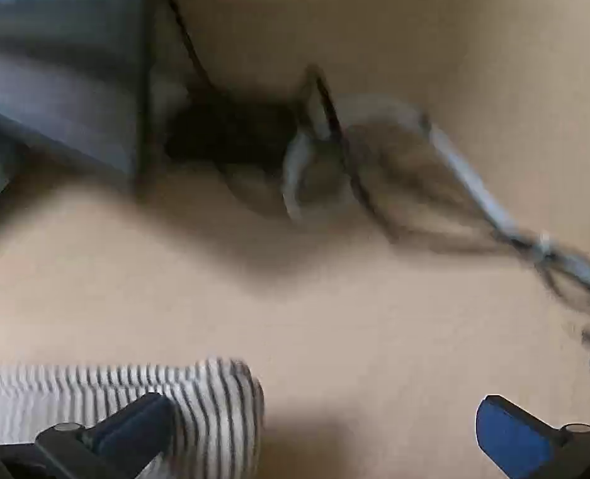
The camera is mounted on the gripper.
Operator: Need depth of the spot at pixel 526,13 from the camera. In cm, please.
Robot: 26.2 cm
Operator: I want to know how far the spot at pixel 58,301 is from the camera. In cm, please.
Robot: 22.1 cm
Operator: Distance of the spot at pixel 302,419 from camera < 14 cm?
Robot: no
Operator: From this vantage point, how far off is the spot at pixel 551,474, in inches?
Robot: 2.5 in
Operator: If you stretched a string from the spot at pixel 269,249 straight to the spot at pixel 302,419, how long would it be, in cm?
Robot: 10.8 cm
